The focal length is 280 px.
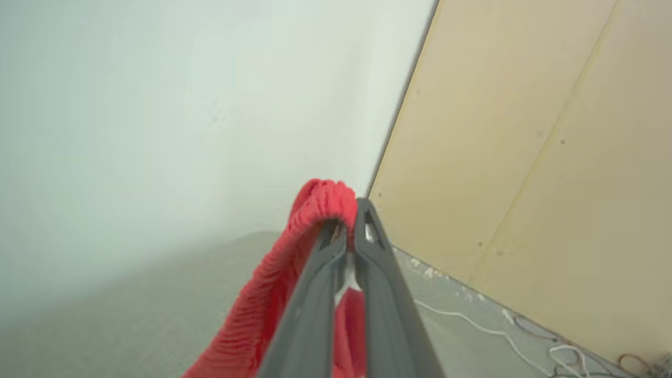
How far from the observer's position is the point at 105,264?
0.490 meters

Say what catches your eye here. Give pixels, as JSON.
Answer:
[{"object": "garment", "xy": [318, 201]}, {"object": "beige panel", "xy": [548, 121]}]

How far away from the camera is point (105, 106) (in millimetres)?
411

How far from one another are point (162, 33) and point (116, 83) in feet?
0.343

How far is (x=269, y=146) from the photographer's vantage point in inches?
28.49

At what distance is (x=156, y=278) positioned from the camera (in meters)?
0.402

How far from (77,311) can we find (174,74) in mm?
372

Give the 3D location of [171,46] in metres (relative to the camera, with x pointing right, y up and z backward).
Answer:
(-0.262, 0.228, -0.455)

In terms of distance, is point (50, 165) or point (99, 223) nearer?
point (50, 165)

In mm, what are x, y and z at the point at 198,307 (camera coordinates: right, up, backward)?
(-183, -160, -370)

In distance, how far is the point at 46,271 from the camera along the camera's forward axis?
416mm

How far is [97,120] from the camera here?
0.407 meters

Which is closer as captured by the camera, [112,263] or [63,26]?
[63,26]

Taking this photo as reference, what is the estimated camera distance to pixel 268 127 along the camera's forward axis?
0.686m

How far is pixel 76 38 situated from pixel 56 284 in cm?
37.3

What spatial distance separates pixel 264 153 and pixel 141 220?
0.306 metres

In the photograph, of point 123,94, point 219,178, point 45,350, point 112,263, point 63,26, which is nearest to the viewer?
point 45,350

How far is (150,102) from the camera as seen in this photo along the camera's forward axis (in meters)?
0.461
